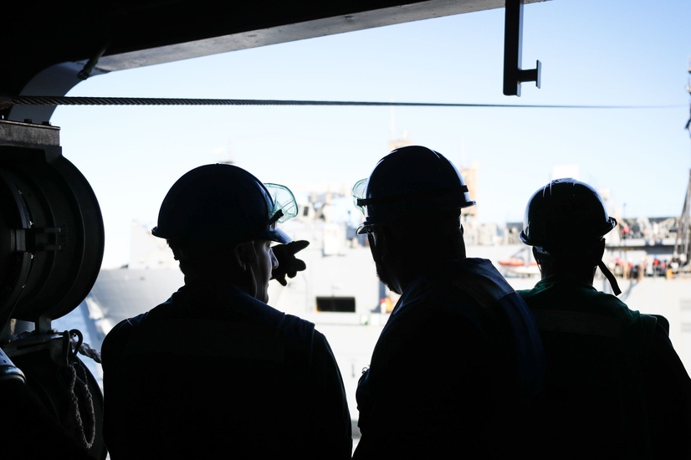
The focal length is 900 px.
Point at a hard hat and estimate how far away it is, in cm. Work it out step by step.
Pixel: (223, 208)
Edge pixels: (160, 210), (297, 207)
Size in pixels = √((297 - 160)² + (210 - 207)²) = 137 px
Real size ≈ 31.0 cm
Distance = focal length · real size / size in pixels = 900 · 31.0 / 137 = 203.6 cm
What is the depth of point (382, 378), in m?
1.749
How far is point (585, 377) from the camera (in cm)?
214.4
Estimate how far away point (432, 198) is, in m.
1.989
